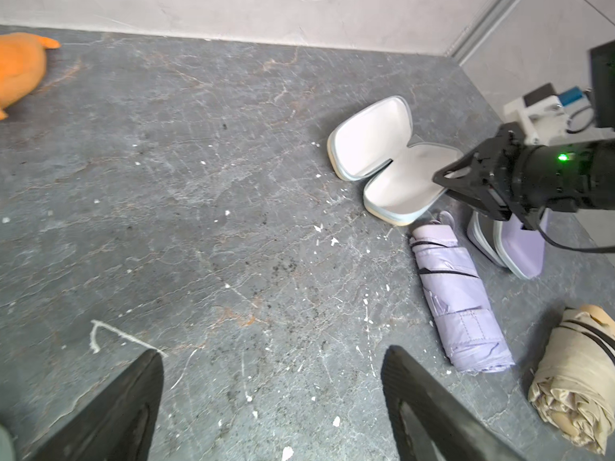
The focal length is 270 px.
[request] would 3 inches of forward travel leave the gripper short of the lavender umbrella at 454,290
[reply] yes
[request] Work out how far left or right the lavender umbrella at 454,290 is from the claw. Give it in inches.
[reply] 8.1 right
